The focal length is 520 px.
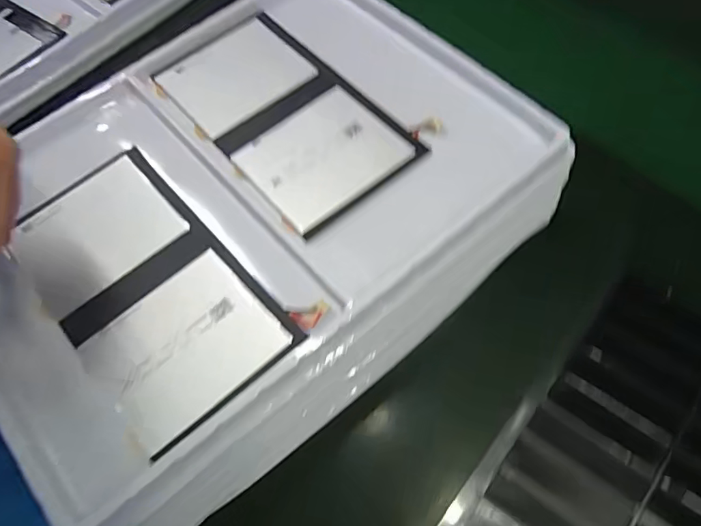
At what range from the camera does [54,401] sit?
259 millimetres

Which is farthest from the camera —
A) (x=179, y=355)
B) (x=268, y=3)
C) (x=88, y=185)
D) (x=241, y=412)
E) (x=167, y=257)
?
(x=268, y=3)

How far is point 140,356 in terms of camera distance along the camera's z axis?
10.26 inches

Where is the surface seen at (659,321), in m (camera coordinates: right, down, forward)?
(0.193, 0.037, 0.309)

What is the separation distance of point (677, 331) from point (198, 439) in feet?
0.922

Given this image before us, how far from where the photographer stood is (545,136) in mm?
292

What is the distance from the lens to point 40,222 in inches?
12.21

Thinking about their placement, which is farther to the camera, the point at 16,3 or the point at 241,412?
the point at 16,3

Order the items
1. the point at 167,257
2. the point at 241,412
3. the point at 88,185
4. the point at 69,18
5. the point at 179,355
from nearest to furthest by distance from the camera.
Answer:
the point at 241,412 → the point at 179,355 → the point at 167,257 → the point at 88,185 → the point at 69,18

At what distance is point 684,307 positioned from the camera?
0.308m

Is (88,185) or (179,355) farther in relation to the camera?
(88,185)

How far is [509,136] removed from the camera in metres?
0.301

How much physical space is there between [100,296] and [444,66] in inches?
9.57

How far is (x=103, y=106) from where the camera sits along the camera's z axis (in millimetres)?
359

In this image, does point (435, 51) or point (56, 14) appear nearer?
point (435, 51)

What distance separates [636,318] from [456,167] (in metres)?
0.148

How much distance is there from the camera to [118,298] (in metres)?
0.276

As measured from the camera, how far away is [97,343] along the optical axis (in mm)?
267

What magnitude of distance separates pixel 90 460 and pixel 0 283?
11.7 centimetres

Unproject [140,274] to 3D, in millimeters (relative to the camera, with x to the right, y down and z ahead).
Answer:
(-110, 8, 283)

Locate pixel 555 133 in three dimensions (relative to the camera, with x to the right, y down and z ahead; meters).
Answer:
(0.116, -0.071, 0.290)

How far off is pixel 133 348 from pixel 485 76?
251 mm

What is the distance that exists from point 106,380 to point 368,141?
19.2 centimetres
